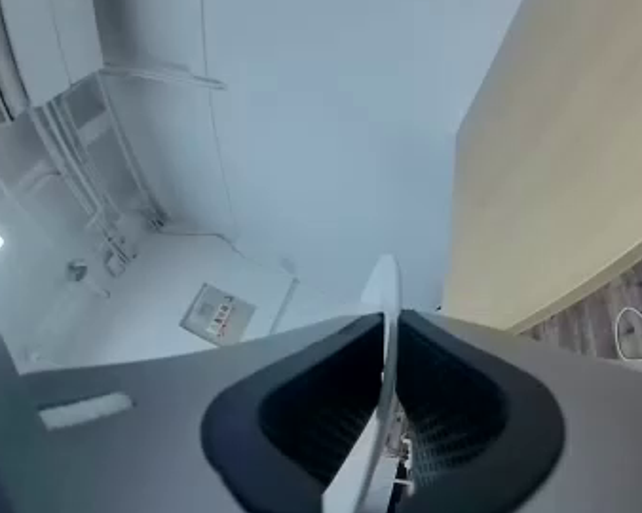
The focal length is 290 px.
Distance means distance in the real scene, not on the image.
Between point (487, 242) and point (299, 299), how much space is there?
8.015 ft

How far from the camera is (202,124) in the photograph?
1.748 meters

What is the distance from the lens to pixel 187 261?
116.06 inches

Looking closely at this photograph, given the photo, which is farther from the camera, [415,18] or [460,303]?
[415,18]

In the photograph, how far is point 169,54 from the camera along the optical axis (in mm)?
1374

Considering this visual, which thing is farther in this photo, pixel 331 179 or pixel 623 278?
pixel 331 179

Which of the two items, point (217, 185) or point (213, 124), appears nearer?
point (213, 124)

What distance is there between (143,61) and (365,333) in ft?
7.095

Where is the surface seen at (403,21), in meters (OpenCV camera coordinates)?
(0.274, -0.873, 0.814)

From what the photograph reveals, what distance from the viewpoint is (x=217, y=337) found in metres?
2.694

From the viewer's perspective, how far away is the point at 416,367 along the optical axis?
0.326 feet

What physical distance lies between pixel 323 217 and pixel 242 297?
1.276 metres

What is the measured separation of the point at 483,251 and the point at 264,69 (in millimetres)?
1300

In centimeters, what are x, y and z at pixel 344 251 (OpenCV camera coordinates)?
(18.7, -3.5, 236.1)

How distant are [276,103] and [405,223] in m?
1.080

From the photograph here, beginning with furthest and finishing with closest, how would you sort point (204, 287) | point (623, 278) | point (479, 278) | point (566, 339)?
point (204, 287) → point (566, 339) → point (623, 278) → point (479, 278)

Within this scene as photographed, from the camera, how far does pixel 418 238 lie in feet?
6.250

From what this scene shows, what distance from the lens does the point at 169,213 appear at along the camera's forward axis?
9.935 ft

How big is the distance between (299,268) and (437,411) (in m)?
2.841

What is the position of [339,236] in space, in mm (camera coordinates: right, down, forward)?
(132, -147, 2209)

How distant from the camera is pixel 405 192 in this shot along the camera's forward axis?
1591 millimetres

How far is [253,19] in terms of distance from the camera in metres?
1.040

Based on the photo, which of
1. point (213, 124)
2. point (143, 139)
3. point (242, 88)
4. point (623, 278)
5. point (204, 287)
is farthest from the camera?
point (204, 287)
